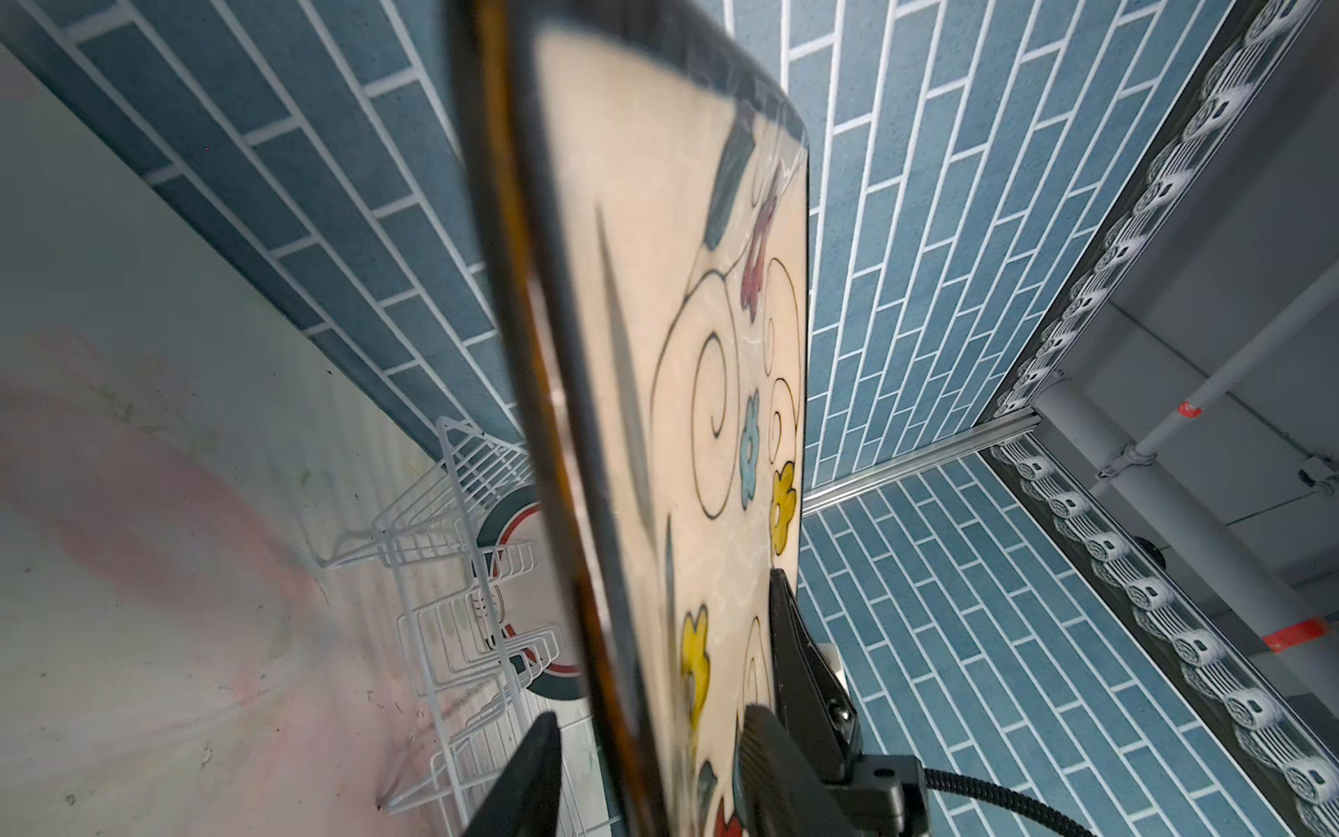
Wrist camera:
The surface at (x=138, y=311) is 0.0 in above the work surface.
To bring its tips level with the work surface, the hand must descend 8.6 in.
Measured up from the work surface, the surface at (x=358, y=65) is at 5.4 in.
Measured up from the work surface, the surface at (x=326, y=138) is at 3.8 in.
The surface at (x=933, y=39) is 21.2 in above the work surface.
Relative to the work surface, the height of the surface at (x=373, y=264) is 2.7 in.
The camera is 9.4 in above the work surface.
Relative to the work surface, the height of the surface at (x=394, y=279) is 2.9 in.
